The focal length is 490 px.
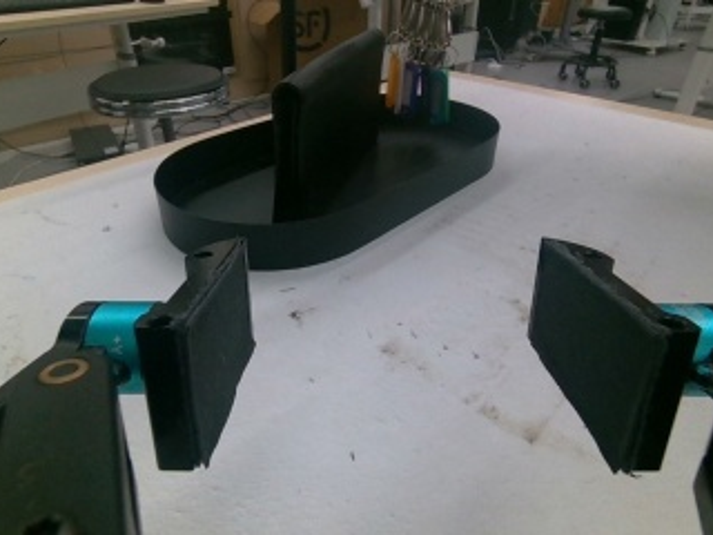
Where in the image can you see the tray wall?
(215, 230)

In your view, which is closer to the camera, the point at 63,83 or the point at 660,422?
the point at 660,422

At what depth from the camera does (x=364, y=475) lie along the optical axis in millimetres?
169

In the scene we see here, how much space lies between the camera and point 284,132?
0.25m

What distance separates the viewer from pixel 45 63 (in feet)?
5.55

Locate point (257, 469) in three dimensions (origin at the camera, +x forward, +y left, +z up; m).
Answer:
(0.171, 0.035, -0.071)

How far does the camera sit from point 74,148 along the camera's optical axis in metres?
1.99

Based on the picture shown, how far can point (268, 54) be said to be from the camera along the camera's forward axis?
2.62 m

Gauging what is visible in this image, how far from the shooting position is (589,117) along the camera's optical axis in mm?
522

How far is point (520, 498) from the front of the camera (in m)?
0.16

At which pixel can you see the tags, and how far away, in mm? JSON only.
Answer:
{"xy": [413, 83], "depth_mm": 426}

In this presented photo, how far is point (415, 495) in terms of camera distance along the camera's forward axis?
0.16 meters

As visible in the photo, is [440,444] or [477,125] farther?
[477,125]

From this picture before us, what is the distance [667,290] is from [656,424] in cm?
22.5

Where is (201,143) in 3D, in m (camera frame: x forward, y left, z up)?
(0.354, 0.114, 0.091)

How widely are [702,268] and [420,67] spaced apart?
0.27m

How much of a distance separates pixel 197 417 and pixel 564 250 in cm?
7.5

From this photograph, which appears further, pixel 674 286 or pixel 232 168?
pixel 232 168

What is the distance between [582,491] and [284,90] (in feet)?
0.71
